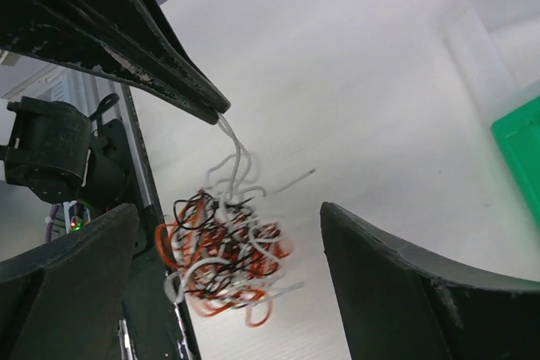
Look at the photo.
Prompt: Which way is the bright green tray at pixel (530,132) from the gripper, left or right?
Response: Right

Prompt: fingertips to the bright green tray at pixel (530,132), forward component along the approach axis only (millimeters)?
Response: Approximately 94 mm

